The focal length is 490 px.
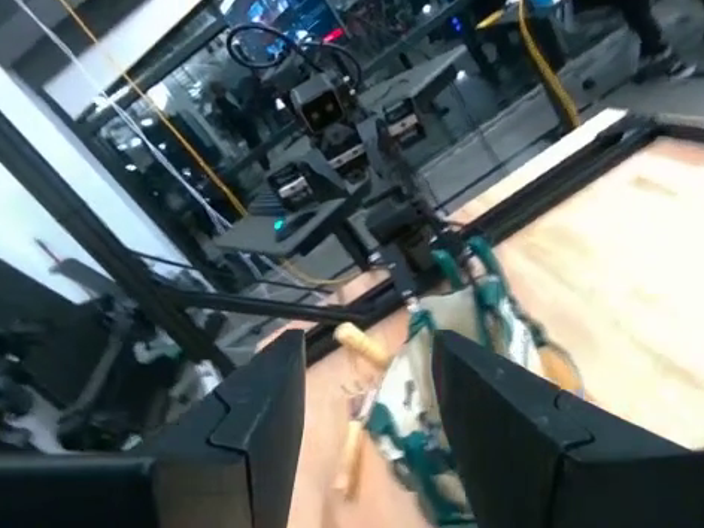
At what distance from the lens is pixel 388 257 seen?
2.367 ft

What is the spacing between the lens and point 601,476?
0.05m

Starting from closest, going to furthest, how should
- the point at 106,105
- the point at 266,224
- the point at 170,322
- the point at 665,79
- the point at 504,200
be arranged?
1. the point at 170,322
2. the point at 504,200
3. the point at 266,224
4. the point at 665,79
5. the point at 106,105

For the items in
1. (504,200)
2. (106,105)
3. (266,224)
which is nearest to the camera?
(504,200)

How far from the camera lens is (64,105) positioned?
347.8 centimetres

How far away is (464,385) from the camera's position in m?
0.09

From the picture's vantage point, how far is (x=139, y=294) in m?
0.68

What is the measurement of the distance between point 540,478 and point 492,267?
36.5 cm

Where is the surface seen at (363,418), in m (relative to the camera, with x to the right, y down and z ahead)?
(0.013, 0.188, 0.590)

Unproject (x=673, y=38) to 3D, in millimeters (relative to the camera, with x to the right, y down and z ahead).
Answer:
(1901, -1341, 2916)

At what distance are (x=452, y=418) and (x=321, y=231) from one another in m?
1.08

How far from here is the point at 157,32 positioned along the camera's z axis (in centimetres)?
343.9

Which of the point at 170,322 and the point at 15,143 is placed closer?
the point at 15,143

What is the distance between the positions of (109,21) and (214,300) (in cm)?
354.5

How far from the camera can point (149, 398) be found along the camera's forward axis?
3.25 m

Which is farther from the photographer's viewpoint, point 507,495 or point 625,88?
point 625,88

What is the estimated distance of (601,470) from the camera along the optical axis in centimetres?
5.3

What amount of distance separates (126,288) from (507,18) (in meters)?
2.41

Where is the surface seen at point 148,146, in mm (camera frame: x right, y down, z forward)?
(-1556, -895, 3617)

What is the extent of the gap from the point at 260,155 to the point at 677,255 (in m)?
3.57

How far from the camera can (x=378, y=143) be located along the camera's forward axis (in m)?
0.52

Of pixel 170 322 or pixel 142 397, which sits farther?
pixel 142 397

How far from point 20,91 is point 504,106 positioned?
3626mm
